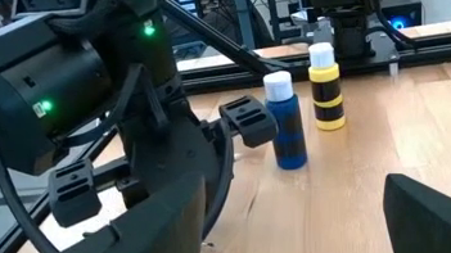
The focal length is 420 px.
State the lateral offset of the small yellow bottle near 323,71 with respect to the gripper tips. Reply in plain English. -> Just about 58 millimetres to the right.
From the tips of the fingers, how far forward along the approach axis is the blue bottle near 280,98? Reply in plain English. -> 291 millimetres forward.
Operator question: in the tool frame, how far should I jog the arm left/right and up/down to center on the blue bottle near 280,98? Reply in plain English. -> Go 9 millimetres to the right and 67 millimetres down.
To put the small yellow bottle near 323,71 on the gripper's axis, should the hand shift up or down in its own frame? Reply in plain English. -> Shift down.
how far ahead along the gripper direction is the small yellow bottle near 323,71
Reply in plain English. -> Something like 357 millimetres.
